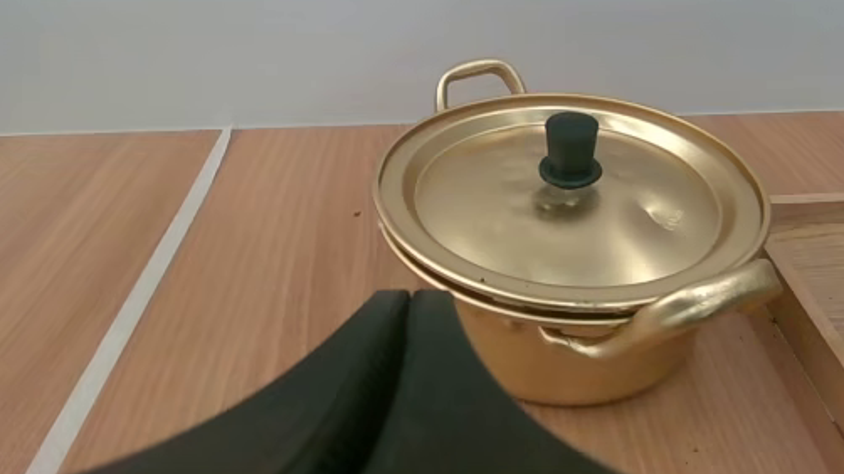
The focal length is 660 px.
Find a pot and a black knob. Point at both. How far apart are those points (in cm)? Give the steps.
Pot: pixel (592, 227), depth ≈ 25.8 cm
Black knob: pixel (569, 165), depth ≈ 27.7 cm
Offset in the image plane ≈ 2.5 cm
Depth offset = 27.7 − 25.8 = 1.9 cm
Straight-line distance = √(offset in the image plane² + depth offset²) = √(2.5² + 1.9²) = 3.1 cm
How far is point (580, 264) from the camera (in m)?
0.241
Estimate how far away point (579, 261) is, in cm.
24.2
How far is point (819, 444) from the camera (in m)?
0.255
